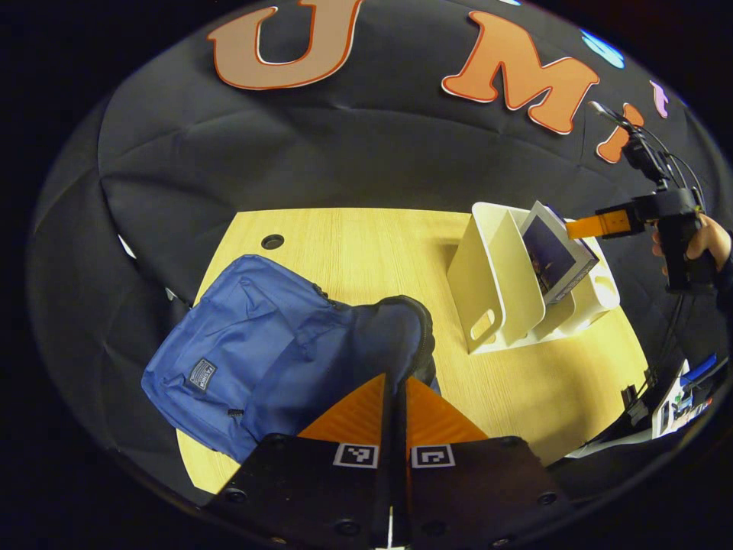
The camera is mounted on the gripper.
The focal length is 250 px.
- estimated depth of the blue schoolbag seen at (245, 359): 289 mm
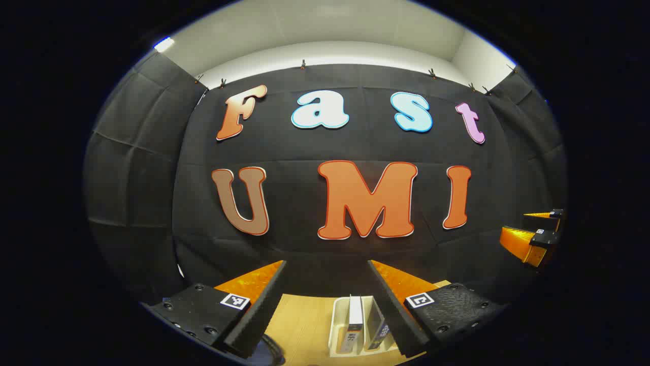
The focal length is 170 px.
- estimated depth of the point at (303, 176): 595 mm
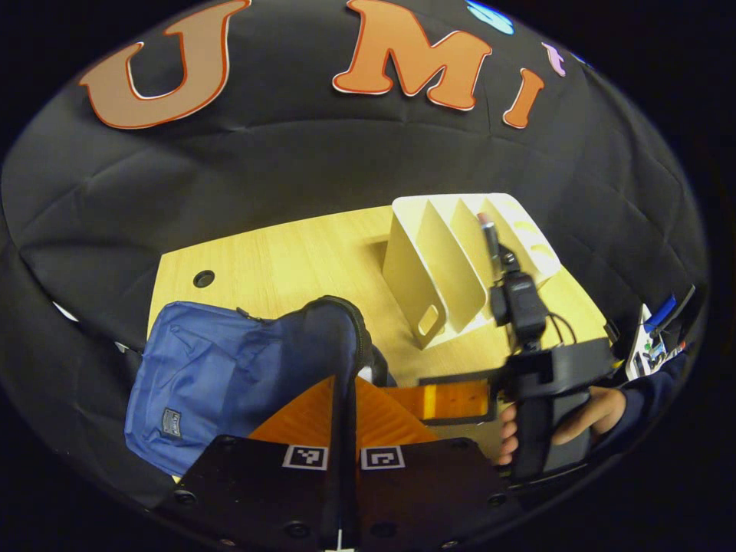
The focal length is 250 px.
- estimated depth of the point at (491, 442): 319 mm
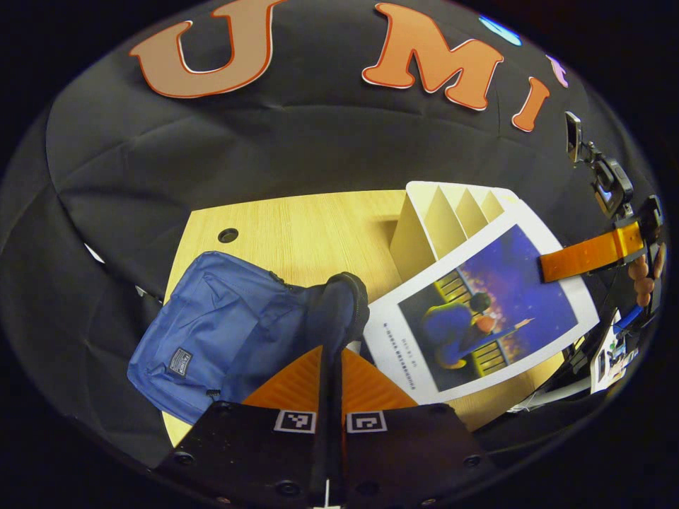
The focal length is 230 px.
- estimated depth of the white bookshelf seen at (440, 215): 472 mm
